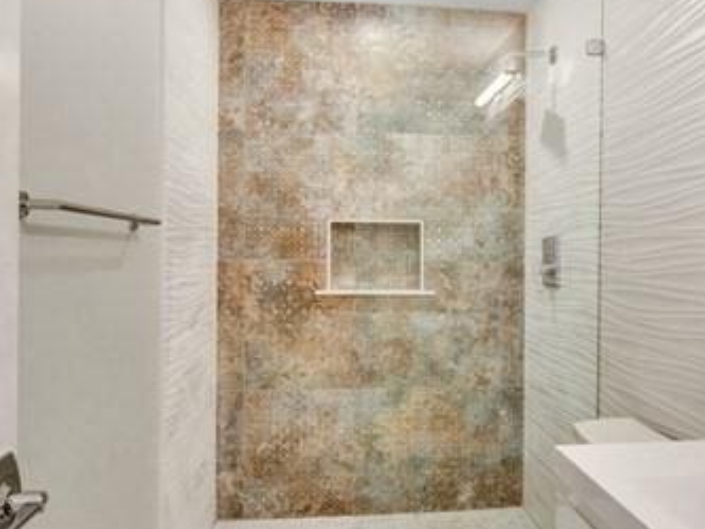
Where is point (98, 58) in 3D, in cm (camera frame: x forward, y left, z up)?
(153, 56, 46)

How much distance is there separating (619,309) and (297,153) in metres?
1.55

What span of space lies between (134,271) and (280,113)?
4.21 feet

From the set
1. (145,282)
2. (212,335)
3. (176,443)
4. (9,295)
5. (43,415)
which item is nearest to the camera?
(9,295)

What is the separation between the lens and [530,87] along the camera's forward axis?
2.47 m

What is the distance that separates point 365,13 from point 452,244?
95 centimetres

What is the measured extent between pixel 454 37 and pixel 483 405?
57.5 inches

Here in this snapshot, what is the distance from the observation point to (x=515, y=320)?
254 cm

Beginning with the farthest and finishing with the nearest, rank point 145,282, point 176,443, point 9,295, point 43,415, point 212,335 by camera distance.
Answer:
point 212,335, point 176,443, point 145,282, point 43,415, point 9,295

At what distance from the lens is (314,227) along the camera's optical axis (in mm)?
2854

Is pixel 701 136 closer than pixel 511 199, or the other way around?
pixel 701 136

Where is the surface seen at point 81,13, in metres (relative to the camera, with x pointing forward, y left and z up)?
(1.42, 0.56, 0.52)

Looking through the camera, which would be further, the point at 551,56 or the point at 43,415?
the point at 551,56

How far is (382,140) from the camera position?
8.07ft

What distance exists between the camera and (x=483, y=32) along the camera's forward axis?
8.00ft

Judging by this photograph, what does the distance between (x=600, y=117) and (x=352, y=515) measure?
6.19ft

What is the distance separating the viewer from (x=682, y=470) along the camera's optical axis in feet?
3.14

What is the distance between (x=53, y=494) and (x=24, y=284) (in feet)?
1.38

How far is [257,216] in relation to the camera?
288cm

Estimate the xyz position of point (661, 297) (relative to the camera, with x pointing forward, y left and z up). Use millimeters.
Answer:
(1658, -833, -88)

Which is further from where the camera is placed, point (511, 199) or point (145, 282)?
point (511, 199)

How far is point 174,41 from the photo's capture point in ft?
7.24

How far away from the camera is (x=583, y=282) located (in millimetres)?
2173
